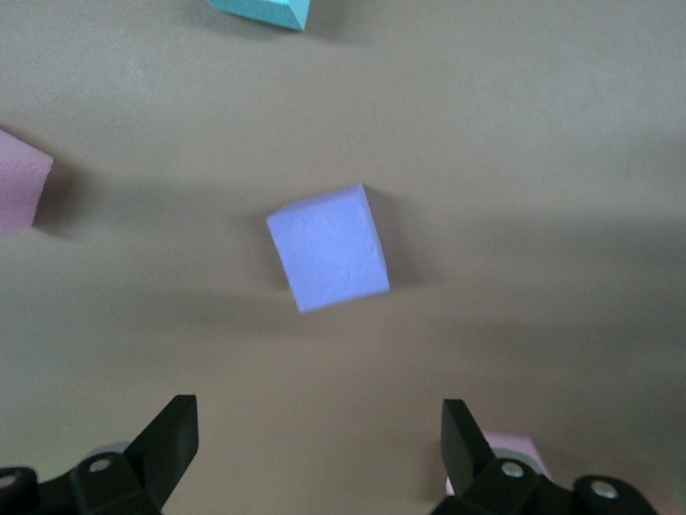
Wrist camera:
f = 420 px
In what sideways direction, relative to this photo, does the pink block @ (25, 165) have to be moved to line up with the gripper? right
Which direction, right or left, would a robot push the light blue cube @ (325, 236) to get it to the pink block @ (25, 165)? left
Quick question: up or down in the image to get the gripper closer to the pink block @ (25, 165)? up
